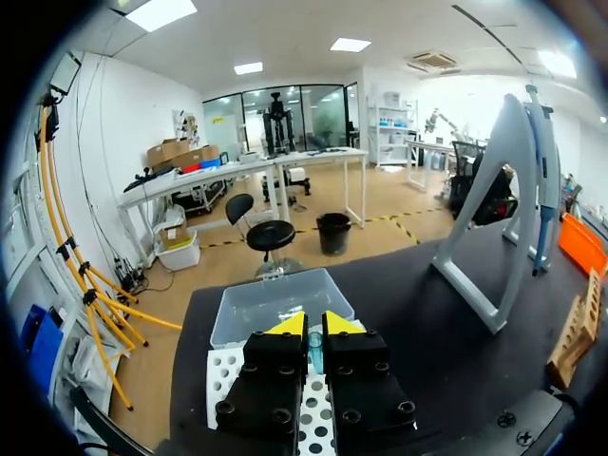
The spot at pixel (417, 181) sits 320 cm from the camera.
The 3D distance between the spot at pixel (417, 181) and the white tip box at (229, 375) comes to 381 cm.
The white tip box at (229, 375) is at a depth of 11 cm.
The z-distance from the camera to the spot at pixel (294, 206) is 256 cm.
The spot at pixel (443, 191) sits 266 cm from the camera.
